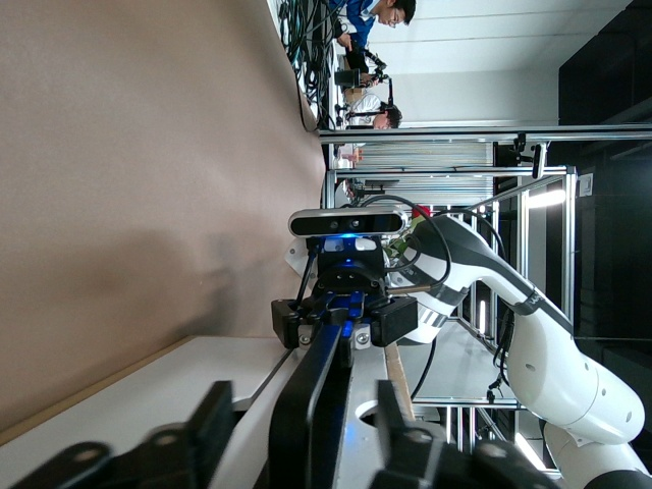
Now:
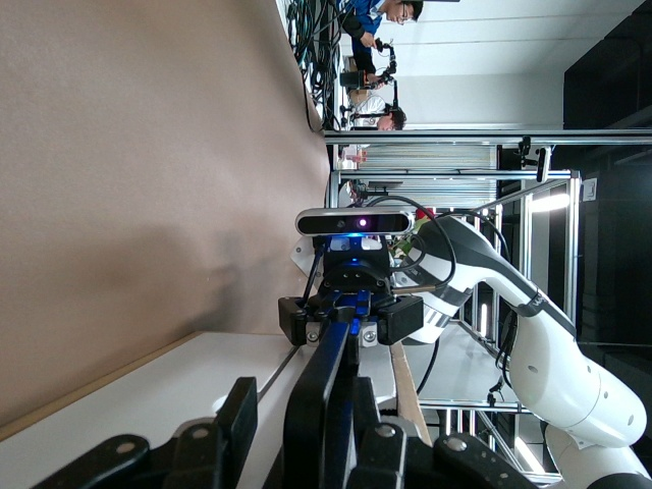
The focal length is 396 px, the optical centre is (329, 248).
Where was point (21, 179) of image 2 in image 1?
[1, 186]
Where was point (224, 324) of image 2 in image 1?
[218, 328]
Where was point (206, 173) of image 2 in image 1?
[197, 176]
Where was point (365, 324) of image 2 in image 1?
[357, 326]
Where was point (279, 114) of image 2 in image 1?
[272, 114]
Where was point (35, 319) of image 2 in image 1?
[18, 329]
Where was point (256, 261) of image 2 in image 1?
[250, 263]
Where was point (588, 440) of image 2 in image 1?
[586, 437]
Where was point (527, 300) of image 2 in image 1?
[523, 298]
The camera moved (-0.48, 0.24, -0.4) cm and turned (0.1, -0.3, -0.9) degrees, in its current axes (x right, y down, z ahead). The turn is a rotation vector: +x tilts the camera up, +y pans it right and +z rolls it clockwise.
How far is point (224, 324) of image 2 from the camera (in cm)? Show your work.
In image 1: (218, 328)
Lens distortion: small
With the camera's turn undone = (218, 328) rotated by (-0.1, 0.3, 0.9) degrees = (219, 327)
Shift in x = 219 − 224 = -5 px, too small to triangulate
Depth ≈ 48.7 cm
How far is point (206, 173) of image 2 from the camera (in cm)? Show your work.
In image 1: (197, 176)
Lens distortion: small
With the camera's turn undone = (197, 176) rotated by (-0.1, 0.3, 0.9) degrees = (200, 175)
Shift in x = 200 − 206 = -6 px, too small to triangulate
Depth ≈ 42.7 cm
